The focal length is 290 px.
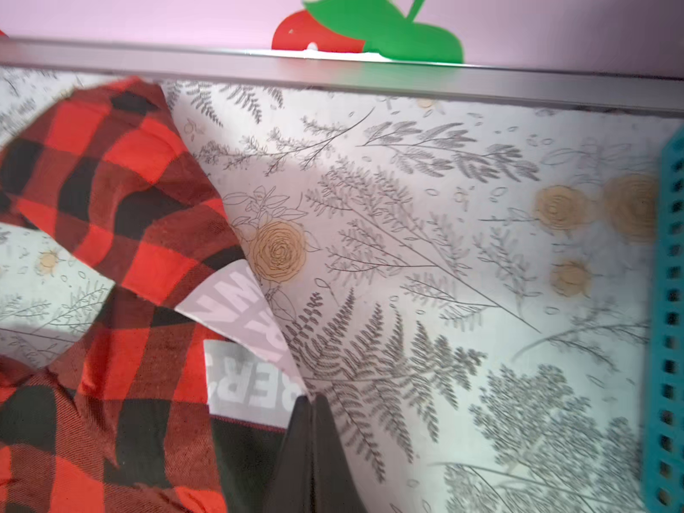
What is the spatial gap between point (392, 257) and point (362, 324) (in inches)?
1.71

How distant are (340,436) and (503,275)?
5.15 inches

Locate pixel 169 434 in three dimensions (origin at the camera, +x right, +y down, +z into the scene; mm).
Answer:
(-102, 97, 161)

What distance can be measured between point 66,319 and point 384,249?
0.231 metres

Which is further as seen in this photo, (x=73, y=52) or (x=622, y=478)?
(x=73, y=52)

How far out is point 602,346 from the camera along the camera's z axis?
174 millimetres

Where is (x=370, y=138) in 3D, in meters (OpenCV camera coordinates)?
(0.019, -0.076, 0.198)

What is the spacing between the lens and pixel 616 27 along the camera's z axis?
0.182 meters

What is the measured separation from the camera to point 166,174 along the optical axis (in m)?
0.179

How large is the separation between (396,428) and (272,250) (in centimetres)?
12.5

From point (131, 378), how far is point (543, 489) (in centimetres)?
24.2

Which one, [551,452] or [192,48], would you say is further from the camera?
[192,48]

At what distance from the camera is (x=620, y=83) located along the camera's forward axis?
0.198 metres

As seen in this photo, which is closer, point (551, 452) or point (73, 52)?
point (551, 452)

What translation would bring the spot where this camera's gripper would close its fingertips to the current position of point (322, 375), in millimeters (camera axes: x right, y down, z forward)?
(-2, 20, 83)

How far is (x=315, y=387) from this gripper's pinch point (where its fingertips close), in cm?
8.6

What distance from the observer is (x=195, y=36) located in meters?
0.219

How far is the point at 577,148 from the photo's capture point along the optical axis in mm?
191

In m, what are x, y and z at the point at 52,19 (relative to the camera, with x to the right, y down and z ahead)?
(-0.257, -0.197, 0.225)

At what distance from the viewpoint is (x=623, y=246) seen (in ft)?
0.596

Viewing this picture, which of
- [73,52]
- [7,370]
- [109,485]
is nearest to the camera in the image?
[109,485]

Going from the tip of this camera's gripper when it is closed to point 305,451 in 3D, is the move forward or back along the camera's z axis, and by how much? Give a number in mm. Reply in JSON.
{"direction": "back", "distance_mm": 25}

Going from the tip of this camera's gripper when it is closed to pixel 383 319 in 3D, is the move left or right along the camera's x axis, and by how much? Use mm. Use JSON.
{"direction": "right", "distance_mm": 36}

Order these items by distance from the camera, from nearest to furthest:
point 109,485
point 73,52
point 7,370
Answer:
point 109,485, point 7,370, point 73,52

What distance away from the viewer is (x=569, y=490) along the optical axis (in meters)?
0.165

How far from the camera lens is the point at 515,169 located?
0.191m

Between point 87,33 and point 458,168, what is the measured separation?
1.073 feet
